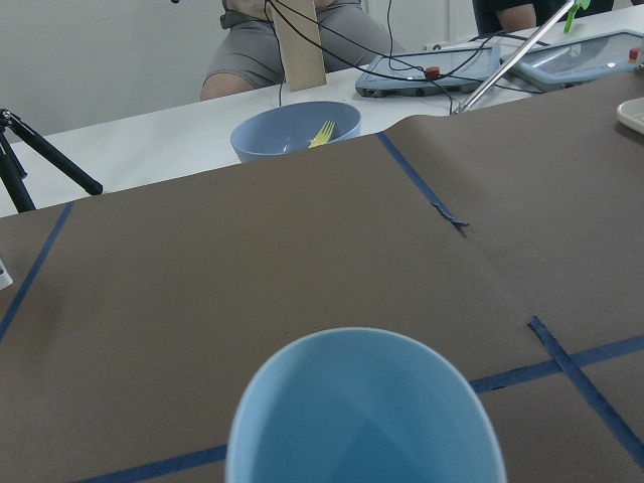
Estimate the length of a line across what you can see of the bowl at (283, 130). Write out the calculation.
True size ≈ 19.5 cm
Edge pixels: (232, 141), (359, 112)
Apparent size = √((359 − 232)² + (141 − 112)²) = 130 px
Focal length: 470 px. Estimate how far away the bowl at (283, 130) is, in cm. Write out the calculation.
Distance = focal length × true size / apparent size = 470 × 19.5 / 130 = 70.5 cm
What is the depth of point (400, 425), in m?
0.184
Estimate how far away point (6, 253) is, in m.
0.504
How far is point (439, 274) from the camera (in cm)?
36.8
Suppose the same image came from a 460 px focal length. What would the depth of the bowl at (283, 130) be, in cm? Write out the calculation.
Distance = focal length × true size / apparent size = 460 × 19.5 / 130 = 69.0 cm
